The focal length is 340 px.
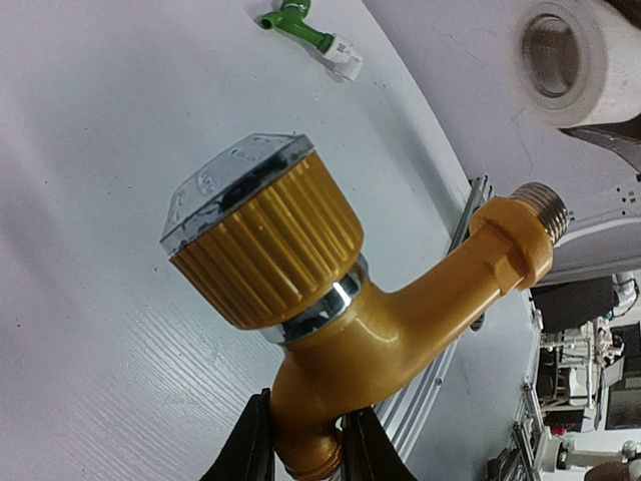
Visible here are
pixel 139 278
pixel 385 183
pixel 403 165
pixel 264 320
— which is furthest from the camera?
pixel 403 165

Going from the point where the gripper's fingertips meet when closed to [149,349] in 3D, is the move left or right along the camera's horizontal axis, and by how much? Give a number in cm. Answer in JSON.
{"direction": "left", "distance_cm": 12.3}

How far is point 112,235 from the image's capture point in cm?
22.7

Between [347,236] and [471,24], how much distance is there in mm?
664

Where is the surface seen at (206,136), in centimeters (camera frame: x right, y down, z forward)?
(-9.7, -9.0, 29.6)

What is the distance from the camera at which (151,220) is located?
0.250 meters

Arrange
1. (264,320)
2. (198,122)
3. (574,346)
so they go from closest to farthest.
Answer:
(264,320) → (198,122) → (574,346)

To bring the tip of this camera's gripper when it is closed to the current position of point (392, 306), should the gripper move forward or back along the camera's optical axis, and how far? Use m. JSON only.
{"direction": "back", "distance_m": 0.018}

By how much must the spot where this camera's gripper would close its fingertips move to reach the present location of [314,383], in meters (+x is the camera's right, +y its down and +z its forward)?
(0.000, -0.018, -0.021)

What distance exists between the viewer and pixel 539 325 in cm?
83.8

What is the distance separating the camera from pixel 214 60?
0.316 m

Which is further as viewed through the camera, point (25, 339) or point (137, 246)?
point (137, 246)

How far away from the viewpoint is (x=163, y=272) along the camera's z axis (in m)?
0.249

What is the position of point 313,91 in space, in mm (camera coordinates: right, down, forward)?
(2, -181, 407)

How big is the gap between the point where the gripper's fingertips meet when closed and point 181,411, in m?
0.193

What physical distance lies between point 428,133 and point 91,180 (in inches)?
21.90

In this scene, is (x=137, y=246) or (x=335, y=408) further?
(x=137, y=246)

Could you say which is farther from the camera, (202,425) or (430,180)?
(430,180)

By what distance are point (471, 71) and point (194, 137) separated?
55.2 cm

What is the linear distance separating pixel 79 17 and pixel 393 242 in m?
0.451

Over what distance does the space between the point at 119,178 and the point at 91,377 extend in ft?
0.499

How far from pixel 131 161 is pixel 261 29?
247 millimetres

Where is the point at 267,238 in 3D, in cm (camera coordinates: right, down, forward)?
(-0.7, 0.1, 5.7)

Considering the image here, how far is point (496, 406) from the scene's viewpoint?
0.588 m

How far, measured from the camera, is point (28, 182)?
18.7 centimetres

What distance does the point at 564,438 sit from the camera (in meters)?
0.746

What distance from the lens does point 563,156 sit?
0.556 meters
